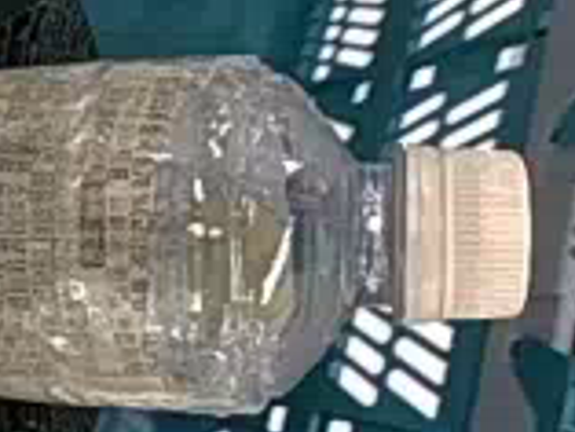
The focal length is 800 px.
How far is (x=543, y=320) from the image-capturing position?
274mm

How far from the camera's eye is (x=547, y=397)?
0.850ft

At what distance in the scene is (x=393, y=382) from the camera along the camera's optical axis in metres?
0.325

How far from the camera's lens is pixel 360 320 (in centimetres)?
35.5

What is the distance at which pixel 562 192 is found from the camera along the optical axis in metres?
0.284

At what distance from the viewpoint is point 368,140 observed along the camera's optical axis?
0.399m

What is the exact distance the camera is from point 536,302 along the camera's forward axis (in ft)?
0.915

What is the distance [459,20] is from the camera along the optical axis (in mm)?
376

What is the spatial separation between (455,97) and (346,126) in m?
0.078

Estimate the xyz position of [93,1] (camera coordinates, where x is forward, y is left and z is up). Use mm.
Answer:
(431, 99, 111)

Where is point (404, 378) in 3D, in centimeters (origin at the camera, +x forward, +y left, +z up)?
(32.0, -4.8, -6.7)

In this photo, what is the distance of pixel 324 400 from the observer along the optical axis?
35.7cm

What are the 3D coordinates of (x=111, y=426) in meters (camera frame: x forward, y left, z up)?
(0.429, 0.090, -0.111)

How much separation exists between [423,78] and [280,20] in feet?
0.448
